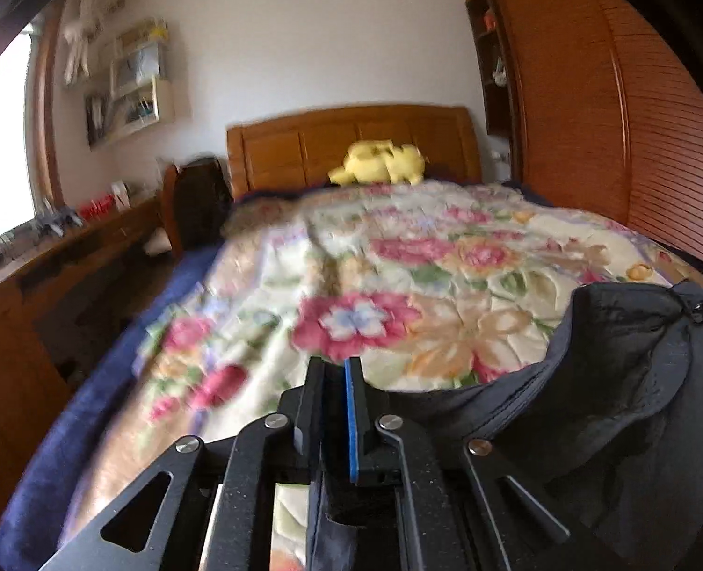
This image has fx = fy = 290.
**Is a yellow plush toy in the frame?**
Yes.

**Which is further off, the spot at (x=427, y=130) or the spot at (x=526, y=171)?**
spot at (x=427, y=130)

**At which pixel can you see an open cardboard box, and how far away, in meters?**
Not in the image.

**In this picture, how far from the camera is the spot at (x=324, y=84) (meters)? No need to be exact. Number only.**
1.3

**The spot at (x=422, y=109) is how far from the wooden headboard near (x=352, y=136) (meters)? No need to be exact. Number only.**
0.5

